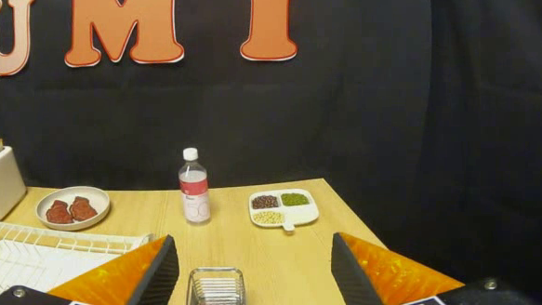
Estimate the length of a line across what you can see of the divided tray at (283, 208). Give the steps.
Actual span ≈ 15.8 cm
Opposite edges: (248, 210), (319, 210)
Span in pixels = 319 − 248 = 71 px
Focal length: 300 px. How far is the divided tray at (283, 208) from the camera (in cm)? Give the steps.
Depth = focal length × actual span ÷ span in pixels = 300 × 15.8 ÷ 71 = 66.8 cm
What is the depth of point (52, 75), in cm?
73.3
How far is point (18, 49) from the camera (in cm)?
69.3
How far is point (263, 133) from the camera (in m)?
0.850
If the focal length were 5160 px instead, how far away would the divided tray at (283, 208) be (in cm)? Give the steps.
Depth = focal length × actual span ÷ span in pixels = 5160 × 15.8 ÷ 71 = 1148.3 cm
